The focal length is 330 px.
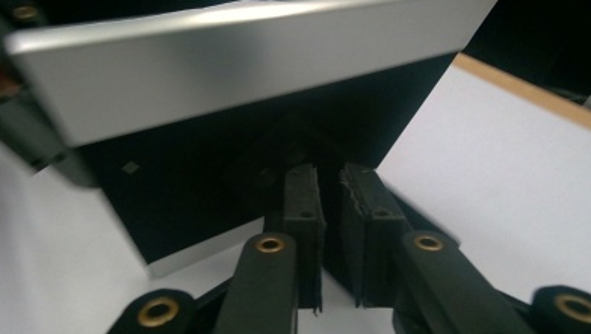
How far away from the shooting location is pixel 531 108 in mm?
358

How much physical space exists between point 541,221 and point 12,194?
0.376 metres

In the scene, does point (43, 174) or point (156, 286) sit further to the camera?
point (43, 174)

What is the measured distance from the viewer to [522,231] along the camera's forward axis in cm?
23.3

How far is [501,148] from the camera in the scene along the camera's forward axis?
301 millimetres

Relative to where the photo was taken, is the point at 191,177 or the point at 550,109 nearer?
the point at 191,177

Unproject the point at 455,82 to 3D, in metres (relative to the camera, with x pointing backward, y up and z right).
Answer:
(-0.387, 0.101, 0.191)

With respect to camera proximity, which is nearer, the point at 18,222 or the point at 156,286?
the point at 156,286

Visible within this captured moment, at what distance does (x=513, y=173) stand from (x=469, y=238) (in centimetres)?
9.5

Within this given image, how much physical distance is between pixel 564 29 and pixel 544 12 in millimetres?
109

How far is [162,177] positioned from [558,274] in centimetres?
24.7

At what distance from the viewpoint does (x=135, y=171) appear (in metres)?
0.114

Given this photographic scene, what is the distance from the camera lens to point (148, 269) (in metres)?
0.177

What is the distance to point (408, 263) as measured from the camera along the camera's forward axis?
64 mm

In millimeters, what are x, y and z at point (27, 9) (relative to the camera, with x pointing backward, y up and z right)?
(-124, 59, -100)

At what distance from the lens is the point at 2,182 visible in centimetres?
23.0

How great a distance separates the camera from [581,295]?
5.4cm

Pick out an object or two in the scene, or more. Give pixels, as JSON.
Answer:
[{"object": "silver band", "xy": [245, 61]}]
